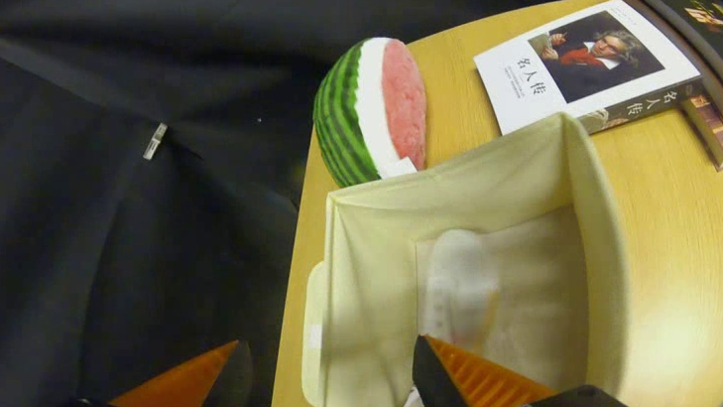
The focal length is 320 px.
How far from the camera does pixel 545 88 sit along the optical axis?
317mm

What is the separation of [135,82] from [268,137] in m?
0.451

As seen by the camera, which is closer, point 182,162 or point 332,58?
point 332,58

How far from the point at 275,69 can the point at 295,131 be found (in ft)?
0.847

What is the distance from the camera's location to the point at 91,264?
0.595 meters

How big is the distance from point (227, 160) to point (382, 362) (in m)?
0.926

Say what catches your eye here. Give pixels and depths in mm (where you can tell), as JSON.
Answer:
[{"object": "watermelon slice toy", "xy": [371, 111], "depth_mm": 394}, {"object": "wooden table", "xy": [690, 285]}, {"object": "storage box", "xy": [373, 265], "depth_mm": 316}]

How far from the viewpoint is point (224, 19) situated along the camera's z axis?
1.843ft

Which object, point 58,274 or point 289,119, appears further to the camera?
point 289,119

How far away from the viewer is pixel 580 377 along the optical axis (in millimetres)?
220

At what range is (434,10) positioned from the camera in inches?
22.16

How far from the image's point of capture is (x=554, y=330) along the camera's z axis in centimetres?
26.4

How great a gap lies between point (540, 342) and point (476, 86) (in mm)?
408

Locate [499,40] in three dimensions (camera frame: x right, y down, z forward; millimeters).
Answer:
(237, -314, 447)

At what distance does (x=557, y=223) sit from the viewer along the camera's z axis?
0.305m

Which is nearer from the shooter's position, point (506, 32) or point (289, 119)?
point (506, 32)

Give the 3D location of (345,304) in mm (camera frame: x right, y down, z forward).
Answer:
(-12, 98, 264)

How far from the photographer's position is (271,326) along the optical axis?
102.1cm
